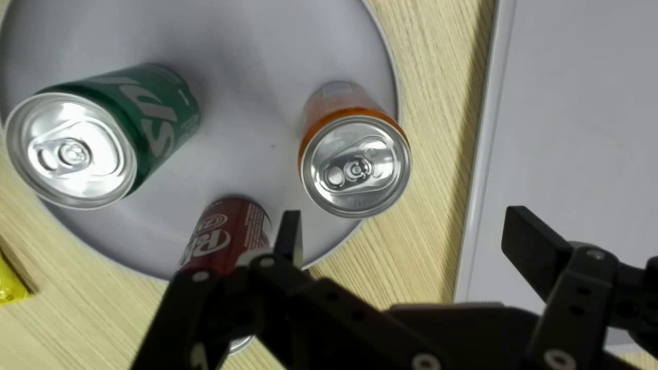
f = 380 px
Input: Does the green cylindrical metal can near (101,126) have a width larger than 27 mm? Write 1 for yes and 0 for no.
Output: 1
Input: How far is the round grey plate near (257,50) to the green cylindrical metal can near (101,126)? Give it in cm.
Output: 12.4 cm
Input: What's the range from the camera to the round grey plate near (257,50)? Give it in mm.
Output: 257 mm
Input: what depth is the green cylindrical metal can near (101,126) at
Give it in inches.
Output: 6.5 in
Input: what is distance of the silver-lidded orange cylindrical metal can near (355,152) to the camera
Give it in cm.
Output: 18.3 cm
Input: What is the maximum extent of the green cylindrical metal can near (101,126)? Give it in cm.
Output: 10.3 cm
